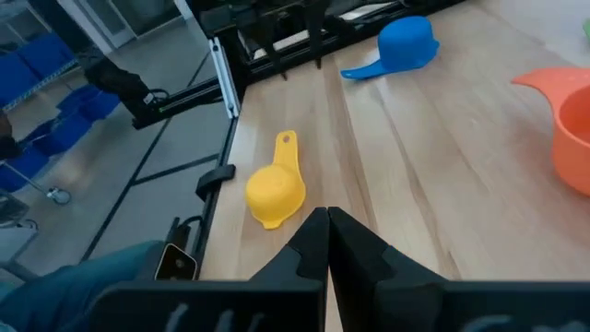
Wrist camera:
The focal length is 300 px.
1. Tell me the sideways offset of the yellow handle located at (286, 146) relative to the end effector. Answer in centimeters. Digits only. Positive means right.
-2.3
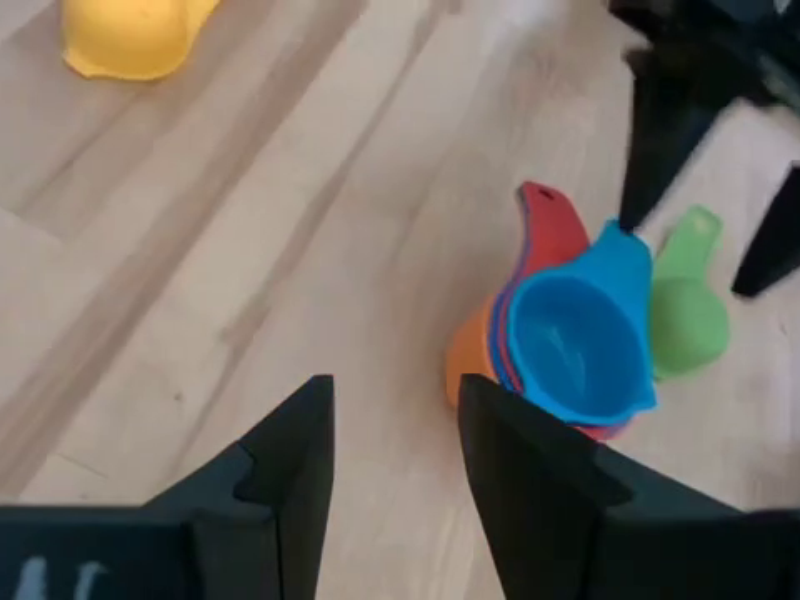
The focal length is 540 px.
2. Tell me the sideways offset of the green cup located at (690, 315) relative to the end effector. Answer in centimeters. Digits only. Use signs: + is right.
19.0
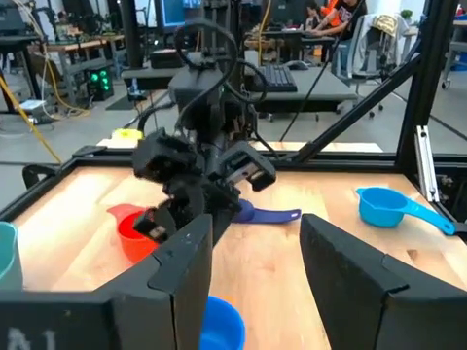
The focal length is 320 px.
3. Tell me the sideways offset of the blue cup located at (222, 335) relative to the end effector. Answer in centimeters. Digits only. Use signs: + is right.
-1.5
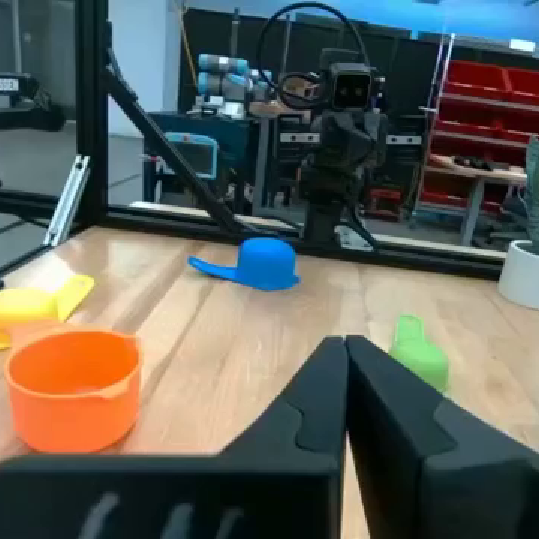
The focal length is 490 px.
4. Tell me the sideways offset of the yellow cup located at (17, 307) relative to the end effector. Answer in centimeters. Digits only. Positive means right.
-24.7
